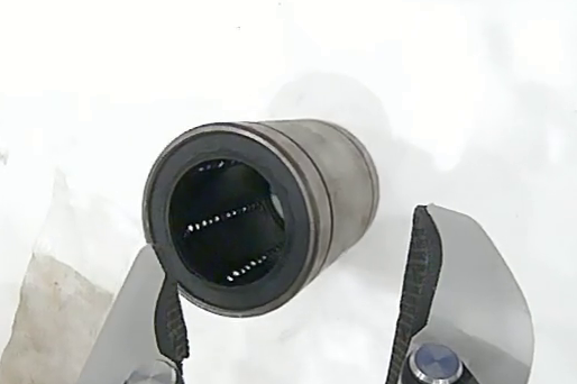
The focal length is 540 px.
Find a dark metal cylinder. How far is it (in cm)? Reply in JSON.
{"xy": [248, 210], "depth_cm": 18.9}
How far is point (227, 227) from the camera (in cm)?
17.6
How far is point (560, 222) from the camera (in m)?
0.17
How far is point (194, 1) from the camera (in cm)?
20.5
